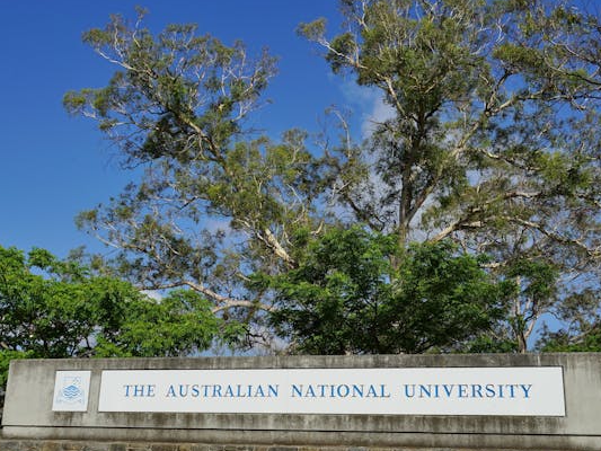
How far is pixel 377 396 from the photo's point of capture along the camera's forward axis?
342 inches

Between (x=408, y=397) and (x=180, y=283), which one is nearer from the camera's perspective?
(x=408, y=397)

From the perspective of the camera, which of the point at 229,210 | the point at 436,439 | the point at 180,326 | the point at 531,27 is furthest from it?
the point at 229,210

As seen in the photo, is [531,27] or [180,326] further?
[180,326]

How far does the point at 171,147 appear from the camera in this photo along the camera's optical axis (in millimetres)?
25170

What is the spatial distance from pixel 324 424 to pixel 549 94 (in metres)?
17.1

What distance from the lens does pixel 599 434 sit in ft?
26.1

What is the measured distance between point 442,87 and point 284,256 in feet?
23.9

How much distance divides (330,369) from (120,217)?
17058 millimetres

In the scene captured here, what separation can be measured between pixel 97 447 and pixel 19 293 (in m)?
5.51

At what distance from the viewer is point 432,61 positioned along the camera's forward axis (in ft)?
72.6

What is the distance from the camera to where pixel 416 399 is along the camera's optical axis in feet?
28.1

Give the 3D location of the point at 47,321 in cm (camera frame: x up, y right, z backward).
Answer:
(-190, -498, -1428)

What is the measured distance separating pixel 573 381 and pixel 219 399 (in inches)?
173

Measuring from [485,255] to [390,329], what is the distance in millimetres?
2611

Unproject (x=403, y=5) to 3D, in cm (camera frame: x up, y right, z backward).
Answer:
(725, 337, -2349)

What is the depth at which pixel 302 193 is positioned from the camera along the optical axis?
24.7 metres

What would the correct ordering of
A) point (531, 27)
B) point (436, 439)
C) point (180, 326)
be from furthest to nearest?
point (180, 326) > point (531, 27) > point (436, 439)

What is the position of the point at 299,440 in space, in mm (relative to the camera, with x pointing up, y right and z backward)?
(-2666, -13, -8903)

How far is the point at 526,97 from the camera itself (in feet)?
75.3

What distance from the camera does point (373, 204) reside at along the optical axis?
25789mm

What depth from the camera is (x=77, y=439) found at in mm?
9919

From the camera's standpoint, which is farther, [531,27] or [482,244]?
[482,244]
